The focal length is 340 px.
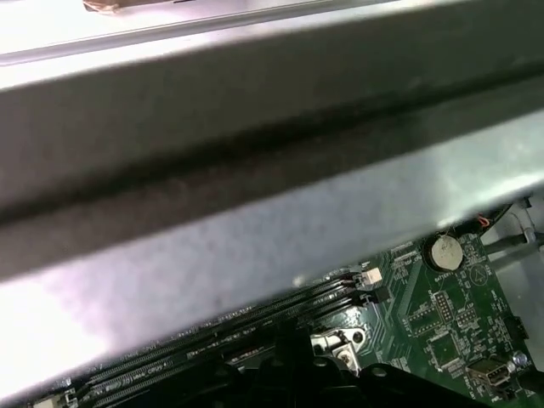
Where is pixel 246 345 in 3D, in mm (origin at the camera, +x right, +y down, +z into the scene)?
(-12, 67, 164)

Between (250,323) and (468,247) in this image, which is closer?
(250,323)

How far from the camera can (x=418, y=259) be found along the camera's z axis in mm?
192

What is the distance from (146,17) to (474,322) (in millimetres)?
271

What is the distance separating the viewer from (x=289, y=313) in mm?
171

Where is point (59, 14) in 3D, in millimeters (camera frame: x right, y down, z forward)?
(-126, -117, 199)

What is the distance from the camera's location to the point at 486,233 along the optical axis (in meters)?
0.223

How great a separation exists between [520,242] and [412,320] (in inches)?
4.23

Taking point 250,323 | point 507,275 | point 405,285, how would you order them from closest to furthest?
1. point 250,323
2. point 405,285
3. point 507,275

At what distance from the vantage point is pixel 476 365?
185mm

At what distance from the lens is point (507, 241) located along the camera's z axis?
225 millimetres

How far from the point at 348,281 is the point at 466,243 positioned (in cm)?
8.3

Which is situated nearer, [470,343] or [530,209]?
[470,343]

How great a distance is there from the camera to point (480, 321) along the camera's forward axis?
0.633 feet

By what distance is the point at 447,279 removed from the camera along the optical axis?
0.636 ft

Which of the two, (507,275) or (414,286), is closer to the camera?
(414,286)

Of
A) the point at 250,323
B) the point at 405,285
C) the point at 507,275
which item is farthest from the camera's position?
the point at 507,275

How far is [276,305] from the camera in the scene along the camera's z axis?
17.0 centimetres

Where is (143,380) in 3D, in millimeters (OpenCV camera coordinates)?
(-58, 79, 153)

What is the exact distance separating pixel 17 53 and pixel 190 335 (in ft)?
0.610

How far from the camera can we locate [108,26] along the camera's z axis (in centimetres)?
20.4

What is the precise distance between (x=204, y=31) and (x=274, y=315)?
0.181 m

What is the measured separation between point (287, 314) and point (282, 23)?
19.1cm
